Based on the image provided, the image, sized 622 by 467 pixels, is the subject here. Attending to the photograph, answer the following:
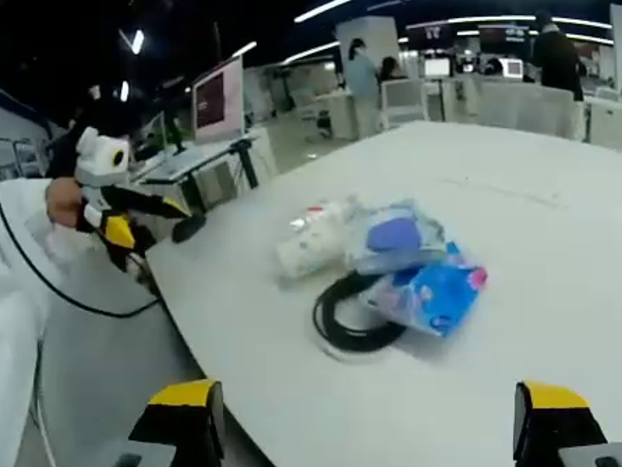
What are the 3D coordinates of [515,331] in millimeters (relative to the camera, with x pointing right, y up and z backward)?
(203, -98, -233)

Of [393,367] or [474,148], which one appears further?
[474,148]

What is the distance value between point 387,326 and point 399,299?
0.04m

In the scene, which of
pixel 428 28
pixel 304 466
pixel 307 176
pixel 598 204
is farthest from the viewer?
pixel 428 28

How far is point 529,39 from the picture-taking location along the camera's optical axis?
2.02 m

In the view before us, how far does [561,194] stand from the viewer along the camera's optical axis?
1.380 feet

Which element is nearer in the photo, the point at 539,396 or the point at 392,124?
the point at 539,396

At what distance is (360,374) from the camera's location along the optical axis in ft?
0.83

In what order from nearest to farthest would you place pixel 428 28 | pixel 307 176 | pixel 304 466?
pixel 304 466 → pixel 307 176 → pixel 428 28

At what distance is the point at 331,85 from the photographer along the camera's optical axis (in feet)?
15.53

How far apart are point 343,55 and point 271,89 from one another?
1453 millimetres

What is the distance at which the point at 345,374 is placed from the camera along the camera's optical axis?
25.9cm

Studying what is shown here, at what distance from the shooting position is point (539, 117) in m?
0.90

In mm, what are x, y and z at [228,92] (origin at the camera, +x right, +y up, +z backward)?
(-255, 408, -771)

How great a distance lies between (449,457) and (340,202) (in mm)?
399

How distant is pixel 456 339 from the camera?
252 millimetres

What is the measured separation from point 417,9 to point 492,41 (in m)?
2.52

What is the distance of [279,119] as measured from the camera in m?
5.04

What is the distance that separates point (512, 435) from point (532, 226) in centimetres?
34.0

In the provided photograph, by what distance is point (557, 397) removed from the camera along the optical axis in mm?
63

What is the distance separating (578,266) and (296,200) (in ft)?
1.87

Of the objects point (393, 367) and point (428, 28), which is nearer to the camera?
point (393, 367)

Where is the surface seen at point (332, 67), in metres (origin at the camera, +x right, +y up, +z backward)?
(0.269, 2.952, -4.654)
